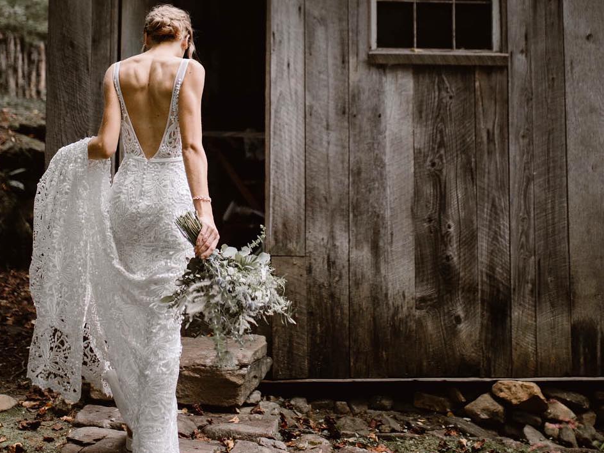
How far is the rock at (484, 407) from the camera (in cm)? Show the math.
Edge pixels: (463, 409), (504, 409)
Actual size: about 29.1 cm
Size in pixels = 504 - 463 = 41 px
Focal length: about 710 px
Depth = focal length * actual size / size in pixels = 710 * 29.1 / 41 = 503.9 cm
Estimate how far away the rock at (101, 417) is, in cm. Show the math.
Edge pixels: (74, 417), (123, 422)
Actual size: about 29.1 cm
Size in pixels = sqrt((123 - 74)^2 + (422 - 417)^2) = 49 px
Depth = focal length * actual size / size in pixels = 710 * 29.1 / 49 = 421.7 cm
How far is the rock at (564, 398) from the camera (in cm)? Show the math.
Edge pixels: (546, 388), (588, 410)
Actual size: about 34.6 cm
Size in pixels = sqrt((588 - 546)^2 + (410 - 388)^2) = 47 px
Depth = focal length * actual size / size in pixels = 710 * 34.6 / 47 = 522.7 cm
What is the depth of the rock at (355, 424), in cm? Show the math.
Edge pixels: (335, 425), (368, 426)
Actual size: about 22.5 cm
Size in pixels = sqrt((368 - 335)^2 + (426 - 425)^2) = 33 px
Depth = focal length * actual size / size in pixels = 710 * 22.5 / 33 = 484.1 cm
